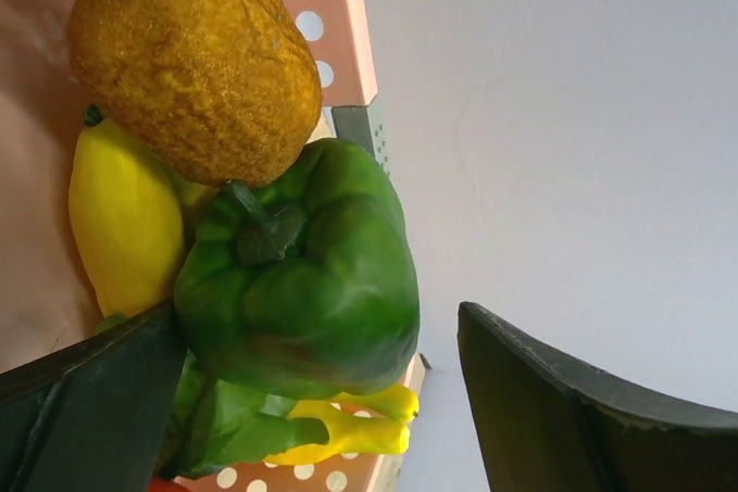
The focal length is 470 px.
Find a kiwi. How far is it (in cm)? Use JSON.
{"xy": [194, 63], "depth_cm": 9.8}
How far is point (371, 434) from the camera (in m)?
0.19
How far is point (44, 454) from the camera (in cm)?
7.6
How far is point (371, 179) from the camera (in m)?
0.13
